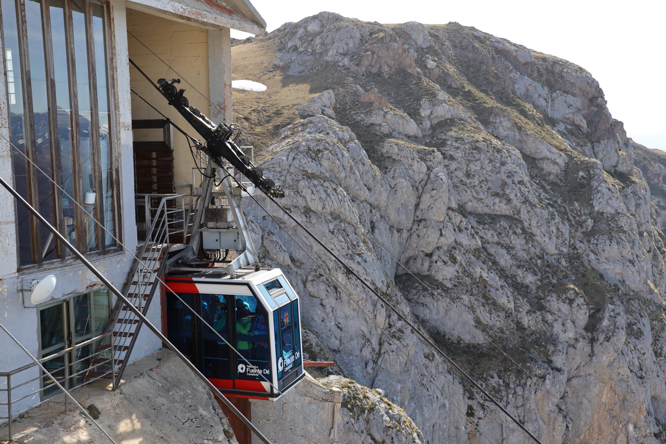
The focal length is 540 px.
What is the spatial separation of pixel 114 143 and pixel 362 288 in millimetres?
22568

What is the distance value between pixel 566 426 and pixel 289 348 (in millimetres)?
33445

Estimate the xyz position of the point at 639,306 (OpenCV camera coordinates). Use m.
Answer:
(25.30, 7.01, 44.62)

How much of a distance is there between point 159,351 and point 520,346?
31.5 meters

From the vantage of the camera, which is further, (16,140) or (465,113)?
(465,113)

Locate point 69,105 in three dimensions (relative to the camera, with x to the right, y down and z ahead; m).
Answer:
(-5.02, -2.22, 10.29)

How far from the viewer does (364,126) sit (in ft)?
147

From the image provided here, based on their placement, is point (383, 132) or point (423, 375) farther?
point (383, 132)

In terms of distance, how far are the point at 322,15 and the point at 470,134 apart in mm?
22358

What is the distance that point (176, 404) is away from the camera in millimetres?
10648

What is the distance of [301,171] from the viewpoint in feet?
108

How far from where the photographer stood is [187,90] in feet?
49.1

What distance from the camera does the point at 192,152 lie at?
534 inches

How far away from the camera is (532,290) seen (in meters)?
41.4

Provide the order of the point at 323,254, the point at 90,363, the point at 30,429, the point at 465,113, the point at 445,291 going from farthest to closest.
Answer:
the point at 465,113 → the point at 445,291 → the point at 323,254 → the point at 90,363 → the point at 30,429

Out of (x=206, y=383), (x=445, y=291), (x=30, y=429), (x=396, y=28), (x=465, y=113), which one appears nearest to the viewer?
(x=206, y=383)

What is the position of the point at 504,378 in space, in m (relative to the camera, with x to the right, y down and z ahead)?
(11.53, 10.51, 36.25)

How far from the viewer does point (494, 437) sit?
34938mm

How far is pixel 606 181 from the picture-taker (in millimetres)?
50531

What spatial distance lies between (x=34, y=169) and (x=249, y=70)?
1817 inches

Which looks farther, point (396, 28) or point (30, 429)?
point (396, 28)

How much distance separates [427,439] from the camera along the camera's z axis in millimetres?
31078

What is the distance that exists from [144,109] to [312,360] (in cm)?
1483
